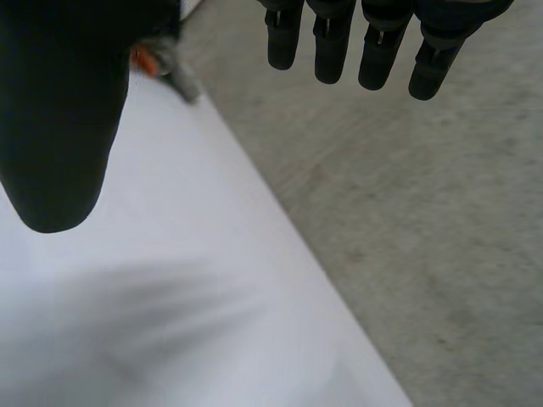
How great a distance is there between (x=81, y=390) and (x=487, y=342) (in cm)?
60.4

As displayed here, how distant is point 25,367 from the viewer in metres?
0.177

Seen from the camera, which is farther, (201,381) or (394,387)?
(394,387)

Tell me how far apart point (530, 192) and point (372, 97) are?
32.3cm

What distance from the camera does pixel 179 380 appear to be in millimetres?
244

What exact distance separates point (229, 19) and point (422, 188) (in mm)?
644

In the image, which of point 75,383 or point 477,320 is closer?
point 75,383

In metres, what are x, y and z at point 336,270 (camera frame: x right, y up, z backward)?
(0.136, -0.141, -0.673)

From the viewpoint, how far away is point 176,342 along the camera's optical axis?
263 millimetres

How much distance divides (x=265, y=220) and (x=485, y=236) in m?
0.377

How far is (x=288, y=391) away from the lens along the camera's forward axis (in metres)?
0.332

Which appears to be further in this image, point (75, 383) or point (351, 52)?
point (351, 52)

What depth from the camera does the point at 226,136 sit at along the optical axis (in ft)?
2.488

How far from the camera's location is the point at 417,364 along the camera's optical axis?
0.590 m

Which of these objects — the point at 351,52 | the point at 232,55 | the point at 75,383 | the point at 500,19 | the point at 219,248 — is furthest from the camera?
the point at 232,55

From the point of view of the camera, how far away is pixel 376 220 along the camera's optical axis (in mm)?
649

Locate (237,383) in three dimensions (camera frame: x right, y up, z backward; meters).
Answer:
(-0.027, -0.157, -0.286)

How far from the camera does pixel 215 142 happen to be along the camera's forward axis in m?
0.665

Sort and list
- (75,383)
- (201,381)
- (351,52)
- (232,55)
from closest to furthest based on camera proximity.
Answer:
(75,383)
(201,381)
(351,52)
(232,55)

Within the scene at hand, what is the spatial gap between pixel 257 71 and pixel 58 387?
0.758 meters

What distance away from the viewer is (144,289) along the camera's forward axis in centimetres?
27.4

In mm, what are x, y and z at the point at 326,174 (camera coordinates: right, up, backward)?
(121, 56, -704)

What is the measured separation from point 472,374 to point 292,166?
1.648 feet
